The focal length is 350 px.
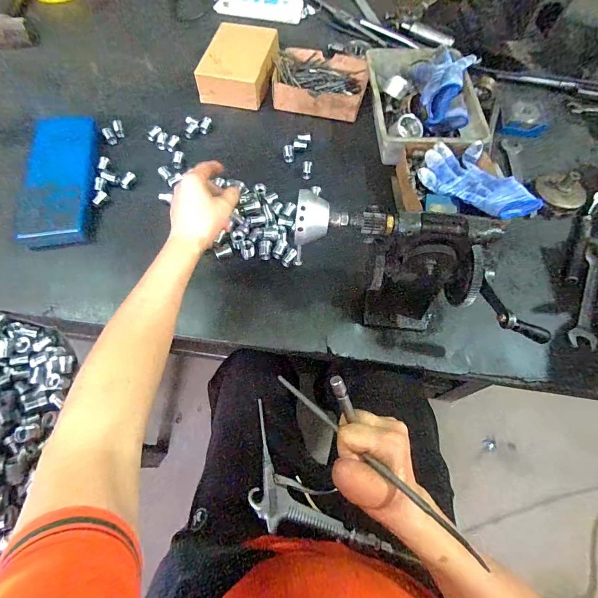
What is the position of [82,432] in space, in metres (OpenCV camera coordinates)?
(-0.142, 0.087, 0.226)

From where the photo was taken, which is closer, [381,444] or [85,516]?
[85,516]

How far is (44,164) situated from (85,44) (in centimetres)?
40.9

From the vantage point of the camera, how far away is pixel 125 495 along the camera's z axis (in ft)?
0.77

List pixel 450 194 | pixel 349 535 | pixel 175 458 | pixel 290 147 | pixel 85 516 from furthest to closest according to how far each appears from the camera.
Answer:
pixel 175 458 → pixel 290 147 → pixel 450 194 → pixel 349 535 → pixel 85 516

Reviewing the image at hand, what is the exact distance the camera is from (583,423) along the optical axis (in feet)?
3.58

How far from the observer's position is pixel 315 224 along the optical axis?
1.074 ft

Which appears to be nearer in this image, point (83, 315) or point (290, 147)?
point (83, 315)

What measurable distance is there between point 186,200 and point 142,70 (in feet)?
1.72

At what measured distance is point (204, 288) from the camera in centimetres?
48.4

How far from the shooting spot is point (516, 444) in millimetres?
1013

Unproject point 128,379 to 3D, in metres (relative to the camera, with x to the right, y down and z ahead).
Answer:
(-0.132, 0.062, 0.267)

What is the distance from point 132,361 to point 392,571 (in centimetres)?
36.6

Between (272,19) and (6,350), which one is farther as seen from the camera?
(272,19)

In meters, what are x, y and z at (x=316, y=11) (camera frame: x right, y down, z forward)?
(0.040, -0.671, 0.782)

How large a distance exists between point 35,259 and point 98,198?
127 mm

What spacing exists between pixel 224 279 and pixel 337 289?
0.16 metres

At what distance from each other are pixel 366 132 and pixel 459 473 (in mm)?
939

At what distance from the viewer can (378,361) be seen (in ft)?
1.51

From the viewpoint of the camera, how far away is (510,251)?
1.784 feet

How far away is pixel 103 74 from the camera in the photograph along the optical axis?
0.68 m

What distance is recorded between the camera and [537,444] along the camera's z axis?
1.01 m

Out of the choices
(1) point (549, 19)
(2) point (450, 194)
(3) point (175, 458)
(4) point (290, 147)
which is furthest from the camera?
(3) point (175, 458)
